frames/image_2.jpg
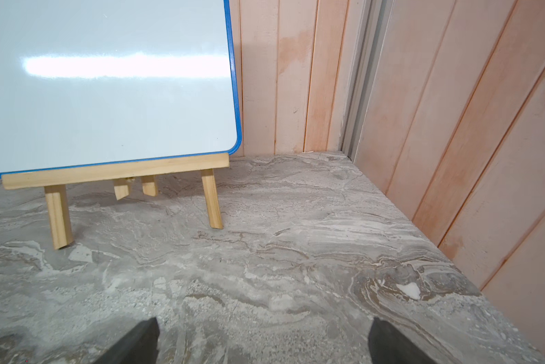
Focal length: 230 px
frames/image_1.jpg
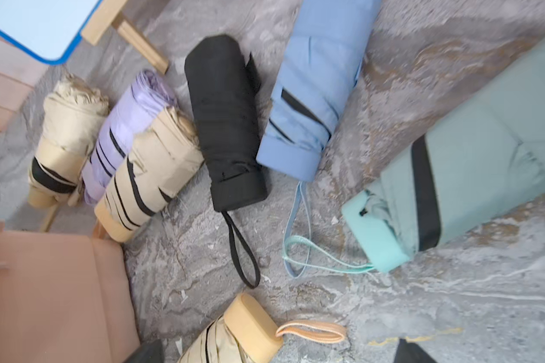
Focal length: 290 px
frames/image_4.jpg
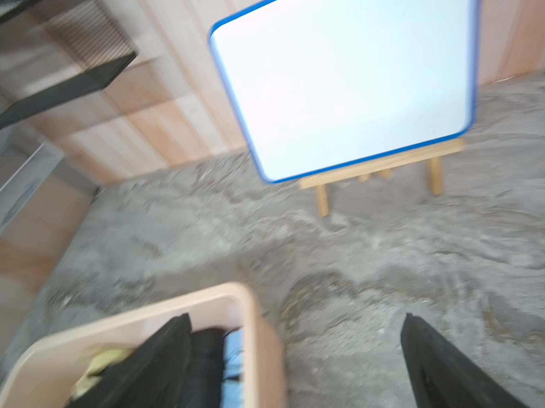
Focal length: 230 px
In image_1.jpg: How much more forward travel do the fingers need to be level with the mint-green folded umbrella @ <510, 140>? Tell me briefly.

0.093 m.

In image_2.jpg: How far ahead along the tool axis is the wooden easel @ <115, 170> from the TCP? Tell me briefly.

The wooden easel @ <115, 170> is 0.167 m ahead.

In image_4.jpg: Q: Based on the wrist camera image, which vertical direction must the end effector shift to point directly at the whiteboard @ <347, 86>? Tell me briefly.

Camera frame says up.

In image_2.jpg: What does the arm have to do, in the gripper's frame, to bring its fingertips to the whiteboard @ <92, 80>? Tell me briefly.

0.182 m to the left, 0.086 m up and 0.201 m forward to reach the whiteboard @ <92, 80>.

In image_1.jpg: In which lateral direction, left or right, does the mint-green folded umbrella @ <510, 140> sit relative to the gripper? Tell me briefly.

Right for the mint-green folded umbrella @ <510, 140>.

